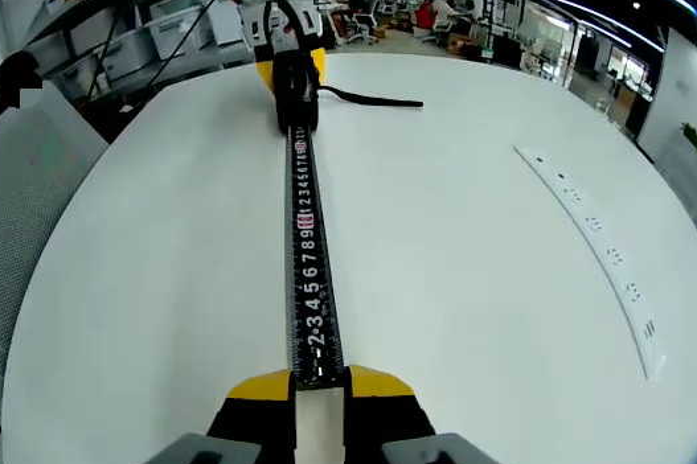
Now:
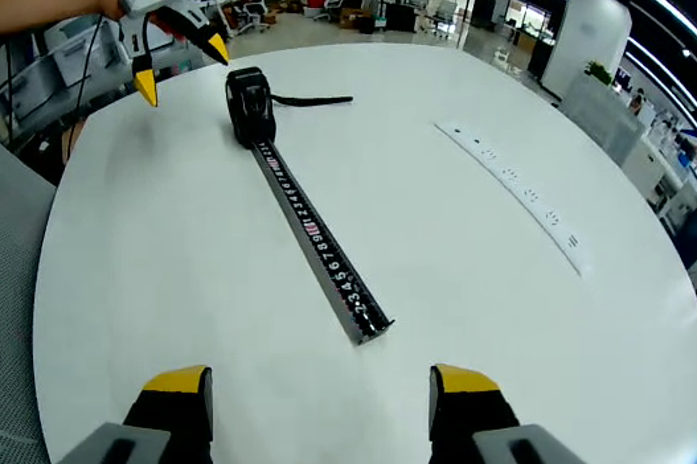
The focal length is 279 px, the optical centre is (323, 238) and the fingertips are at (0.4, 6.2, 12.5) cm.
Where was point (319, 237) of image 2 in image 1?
[309, 233]
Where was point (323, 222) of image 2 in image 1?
[322, 216]
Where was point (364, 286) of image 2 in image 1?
[334, 310]
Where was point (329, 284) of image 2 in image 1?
[293, 294]
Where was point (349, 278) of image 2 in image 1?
[321, 293]
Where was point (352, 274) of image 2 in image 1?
[327, 289]
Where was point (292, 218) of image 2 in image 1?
[287, 205]
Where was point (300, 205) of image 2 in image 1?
[307, 192]
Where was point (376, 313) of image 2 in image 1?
[333, 352]
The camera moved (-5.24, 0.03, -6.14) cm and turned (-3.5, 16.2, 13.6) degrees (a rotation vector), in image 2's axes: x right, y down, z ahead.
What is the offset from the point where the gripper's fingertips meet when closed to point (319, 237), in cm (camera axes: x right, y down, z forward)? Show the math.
In image 1: (309, 233)
Lens distortion: small
Corrected for the turn = (309, 233) rotated by (3.5, -16.2, -13.6) degrees = (224, 229)
Parallax in x = 224 - 319 = -95 px
Pixels from centre = 224 - 323 = -99 px
Depth = (focal length * move right - pixels from centre * move ahead) / parallax = (279 * (-5.24) - (-99) * (-6.14)) / (-95) = (-1461.96 - 607.86) / (-95) = -2069.82 / (-95) = 21.8 cm
Right of the camera = (x - centre x) * depth / focal length = (319 - 323) * 21.8 / 279 = -0.3 cm
Down from the camera = (y - centre y) * depth / focal length = (237 - 238) * 21.8 / 279 = -0.1 cm
From the fingertips = (right, down, depth) - fingertips = (-0.3, -0.1, 21.8) - (0.4, 6.2, 12.5) = (-0.7, -6.3, 9.3) cm
Between the fingers? no
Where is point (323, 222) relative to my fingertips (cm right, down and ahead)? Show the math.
In image 1: (322, 216)
Lens distortion: small
Corrected for the turn = (322, 216) rotated by (3.5, -16.2, -13.6) degrees = (234, 208)
Parallax in x = 234 - 323 = -89 px
Pixels from centre = 234 - 323 = -89 px
Depth = (focal length * move right - pixels from centre * move ahead) / parallax = (279 * (-5.24) - (-89) * (-6.14)) / (-89) = (-1461.96 - 546.46) / (-89) = -2008.42 / (-89) = 22.6 cm
Right of the camera = (x - centre x) * depth / focal length = (323 - 323) * 22.6 / 279 = 0.0 cm
Down from the camera = (y - centre y) * depth / focal length = (222 - 238) * 22.6 / 279 = -1.3 cm
From the fingertips = (right, down, depth) - fingertips = (0.0, -1.3, 22.6) - (0.4, 6.2, 12.5) = (-0.4, -7.5, 10.1) cm
Between the fingers? no
